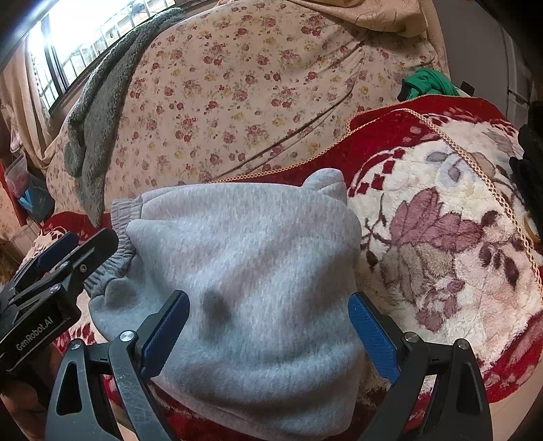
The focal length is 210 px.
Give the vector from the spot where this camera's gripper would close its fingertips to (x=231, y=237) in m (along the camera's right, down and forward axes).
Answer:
(-0.029, -0.034, 0.029)

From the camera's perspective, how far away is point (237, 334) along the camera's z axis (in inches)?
4.87

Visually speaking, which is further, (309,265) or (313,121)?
(313,121)

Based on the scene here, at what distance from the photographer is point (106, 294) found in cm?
13.9

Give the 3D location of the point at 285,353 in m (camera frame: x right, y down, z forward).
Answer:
(0.011, 0.074, 0.112)

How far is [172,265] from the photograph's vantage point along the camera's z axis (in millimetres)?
153

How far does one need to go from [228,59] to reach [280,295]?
54.2 cm

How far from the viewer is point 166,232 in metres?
0.166

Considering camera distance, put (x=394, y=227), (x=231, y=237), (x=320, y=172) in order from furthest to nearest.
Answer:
(x=394, y=227)
(x=320, y=172)
(x=231, y=237)

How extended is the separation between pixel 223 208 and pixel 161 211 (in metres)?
0.072

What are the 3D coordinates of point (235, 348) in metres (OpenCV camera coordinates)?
(-0.021, 0.074, 0.119)

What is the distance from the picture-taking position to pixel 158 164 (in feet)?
1.587

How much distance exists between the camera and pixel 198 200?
0.600ft

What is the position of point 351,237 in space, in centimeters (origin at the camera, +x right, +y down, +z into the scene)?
(6.7, 0.3, 15.8)

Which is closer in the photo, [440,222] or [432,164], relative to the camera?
[440,222]

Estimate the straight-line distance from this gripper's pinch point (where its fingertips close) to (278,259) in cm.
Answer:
2.4

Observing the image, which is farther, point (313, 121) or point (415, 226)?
point (313, 121)

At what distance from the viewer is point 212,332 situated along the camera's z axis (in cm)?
12.6

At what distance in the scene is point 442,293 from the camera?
0.149 metres

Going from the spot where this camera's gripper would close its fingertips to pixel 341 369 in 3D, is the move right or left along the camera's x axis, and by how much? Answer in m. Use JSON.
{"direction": "right", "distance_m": 0.045}

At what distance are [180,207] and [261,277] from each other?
10.8 cm

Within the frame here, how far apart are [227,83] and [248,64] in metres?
0.074

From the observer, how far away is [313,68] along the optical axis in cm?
38.7

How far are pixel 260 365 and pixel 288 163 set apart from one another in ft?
1.374

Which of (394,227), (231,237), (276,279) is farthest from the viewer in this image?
(394,227)

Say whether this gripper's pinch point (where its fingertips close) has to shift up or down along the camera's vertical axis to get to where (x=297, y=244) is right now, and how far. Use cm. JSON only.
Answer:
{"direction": "up", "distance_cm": 2.9}

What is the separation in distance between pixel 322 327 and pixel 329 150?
0.382 metres
